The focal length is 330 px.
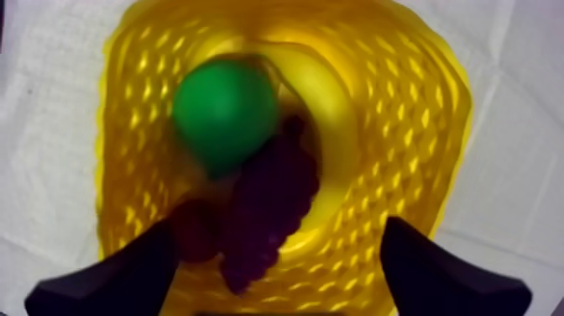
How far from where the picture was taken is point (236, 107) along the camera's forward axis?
0.530 ft

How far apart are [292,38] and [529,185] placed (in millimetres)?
325

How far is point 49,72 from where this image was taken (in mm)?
196

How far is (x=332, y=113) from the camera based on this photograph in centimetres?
21.6

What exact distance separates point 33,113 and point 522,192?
50.0 cm

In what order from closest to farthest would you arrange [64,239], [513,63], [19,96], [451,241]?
[19,96] → [64,239] → [513,63] → [451,241]

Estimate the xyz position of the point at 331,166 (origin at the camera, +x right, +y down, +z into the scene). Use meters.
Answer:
(0.028, 0.005, 0.229)

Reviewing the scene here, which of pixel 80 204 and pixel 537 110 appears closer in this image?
pixel 80 204

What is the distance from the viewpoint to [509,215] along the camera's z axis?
1.047ft

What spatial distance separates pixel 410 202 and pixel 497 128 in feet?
0.527

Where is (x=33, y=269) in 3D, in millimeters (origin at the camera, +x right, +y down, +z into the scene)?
(-257, 110, 237)

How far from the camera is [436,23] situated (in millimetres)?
236

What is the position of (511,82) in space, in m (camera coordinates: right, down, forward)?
(0.222, -0.077, 0.266)

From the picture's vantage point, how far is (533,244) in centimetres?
35.1

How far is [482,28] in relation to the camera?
0.800 feet

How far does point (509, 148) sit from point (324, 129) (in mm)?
219

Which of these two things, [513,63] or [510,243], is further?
[510,243]

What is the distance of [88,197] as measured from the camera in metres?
0.230

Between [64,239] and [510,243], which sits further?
[510,243]

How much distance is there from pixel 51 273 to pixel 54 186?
98 mm

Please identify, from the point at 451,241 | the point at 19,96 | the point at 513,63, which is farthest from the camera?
the point at 451,241

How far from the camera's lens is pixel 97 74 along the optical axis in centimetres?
20.6

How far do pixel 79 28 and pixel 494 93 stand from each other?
36.5 centimetres
